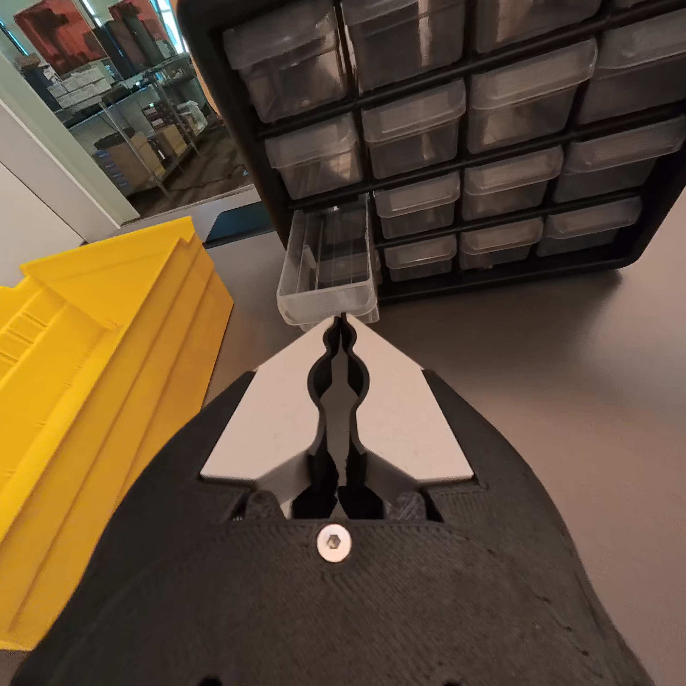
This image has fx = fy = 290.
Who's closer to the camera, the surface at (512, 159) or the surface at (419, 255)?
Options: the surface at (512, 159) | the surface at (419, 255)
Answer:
the surface at (512, 159)
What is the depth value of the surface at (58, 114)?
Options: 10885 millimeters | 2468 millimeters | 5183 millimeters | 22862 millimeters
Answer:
2468 millimeters
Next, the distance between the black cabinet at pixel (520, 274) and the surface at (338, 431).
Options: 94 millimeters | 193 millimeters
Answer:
193 millimeters
